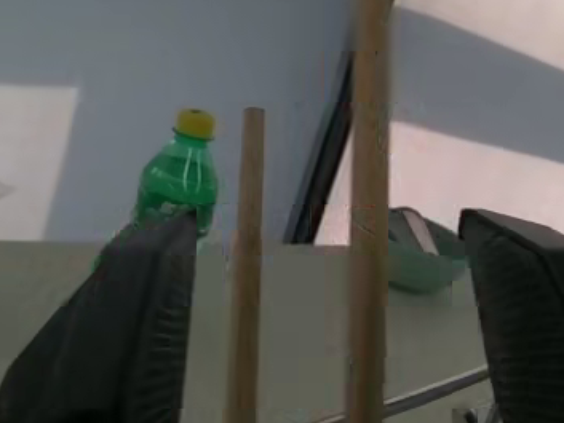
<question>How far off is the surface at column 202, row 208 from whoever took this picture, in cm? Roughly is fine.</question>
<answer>About 52 cm.</answer>
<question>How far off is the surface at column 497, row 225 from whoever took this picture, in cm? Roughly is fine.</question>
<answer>About 9 cm.</answer>
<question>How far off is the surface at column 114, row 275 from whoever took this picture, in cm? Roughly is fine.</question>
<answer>About 7 cm.</answer>
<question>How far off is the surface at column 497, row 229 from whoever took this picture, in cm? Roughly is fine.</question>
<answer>About 9 cm.</answer>
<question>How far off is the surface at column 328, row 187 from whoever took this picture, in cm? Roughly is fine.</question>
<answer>About 103 cm.</answer>
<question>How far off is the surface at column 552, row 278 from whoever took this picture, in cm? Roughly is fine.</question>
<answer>About 7 cm.</answer>
